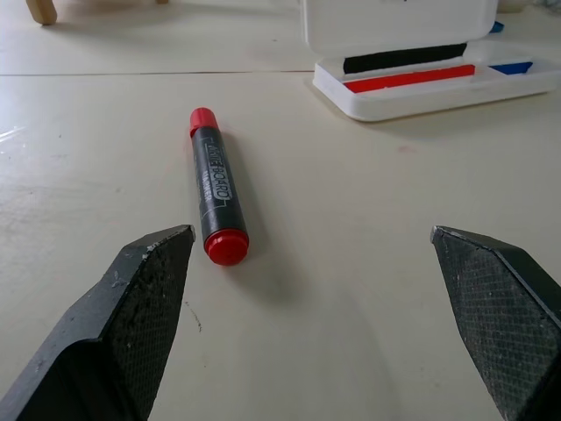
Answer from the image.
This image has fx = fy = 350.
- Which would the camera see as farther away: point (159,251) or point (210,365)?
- point (210,365)
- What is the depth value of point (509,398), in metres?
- 0.066 meters
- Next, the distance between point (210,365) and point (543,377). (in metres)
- 0.089 meters
